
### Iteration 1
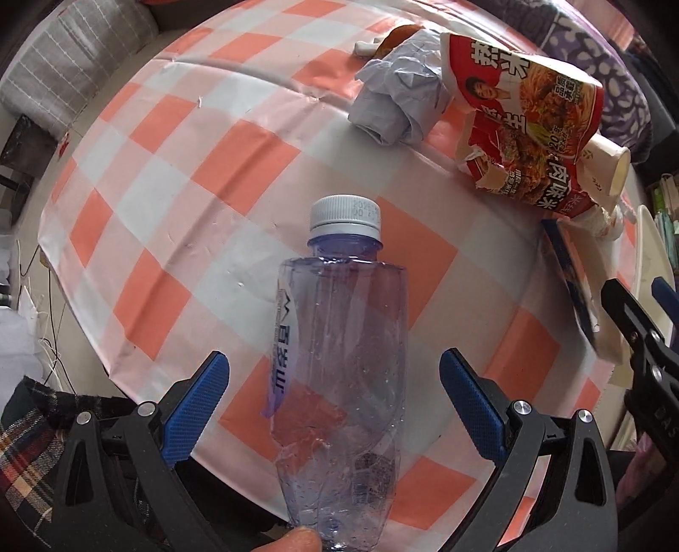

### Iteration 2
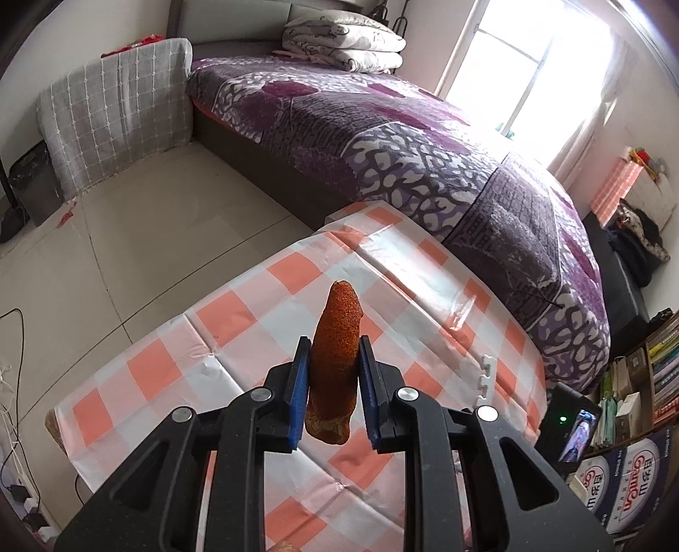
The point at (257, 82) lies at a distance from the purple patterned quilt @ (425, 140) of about fifty-six centimetres.
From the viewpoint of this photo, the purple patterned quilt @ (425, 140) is fifty-six centimetres away.
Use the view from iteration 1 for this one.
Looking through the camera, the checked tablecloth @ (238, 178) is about fifteen centimetres away.
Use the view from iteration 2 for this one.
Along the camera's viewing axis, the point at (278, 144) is sixty-one centimetres out.
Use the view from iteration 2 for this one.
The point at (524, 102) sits one hundred thirty-eight centimetres from the camera.
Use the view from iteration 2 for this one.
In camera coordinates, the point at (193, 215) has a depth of seventy-one centimetres.
